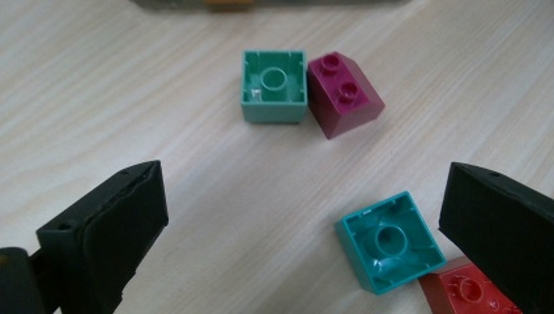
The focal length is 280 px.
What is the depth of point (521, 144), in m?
0.153
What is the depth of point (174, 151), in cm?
15.1
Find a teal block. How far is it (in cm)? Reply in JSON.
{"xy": [273, 101], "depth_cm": 14.5}
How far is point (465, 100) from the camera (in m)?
0.162
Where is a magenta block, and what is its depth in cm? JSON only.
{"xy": [346, 105], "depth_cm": 12.8}
